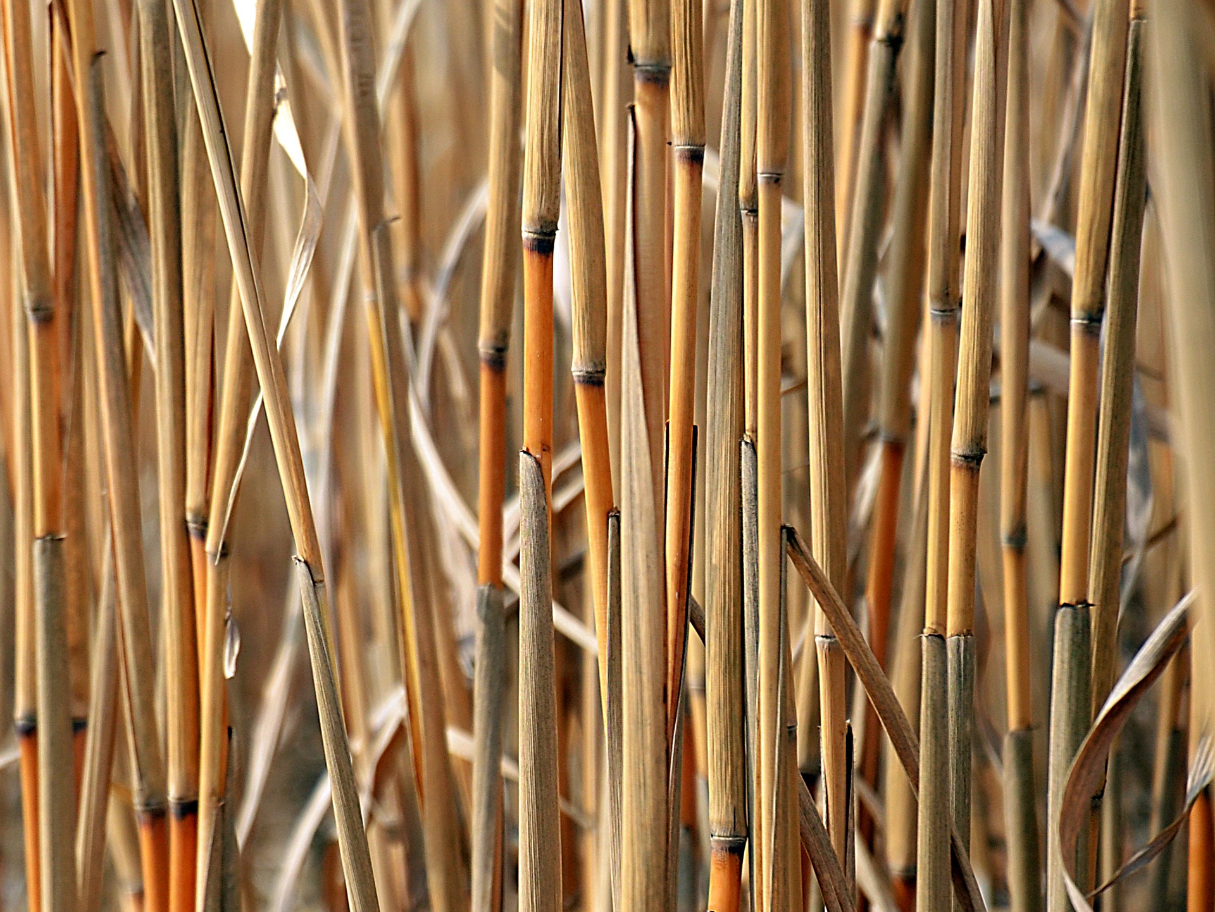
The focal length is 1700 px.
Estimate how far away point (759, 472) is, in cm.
41.5
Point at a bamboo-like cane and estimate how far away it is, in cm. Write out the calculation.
Location: (119, 467)
Endpoints: (83, 7), (155, 904)
Apparent size = √((155 - 83)² + (904 - 7)²) = 900 px
Real size ≈ 26.6 cm
Distance = focal length × real size / apparent size = 1700 × 26.6 / 900 = 50.2 cm
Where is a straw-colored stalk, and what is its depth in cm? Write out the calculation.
Location: (1119, 420)
Endpoints: (1107, 900), (1138, 7)
Apparent size = √((1138 - 1107)² + (900 - 7)²) = 894 px
Real size ≈ 23.5 cm
Distance = focal length × real size / apparent size = 1700 × 23.5 / 894 = 44.7 cm
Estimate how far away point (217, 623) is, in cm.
48.4
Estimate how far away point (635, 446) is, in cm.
40.7
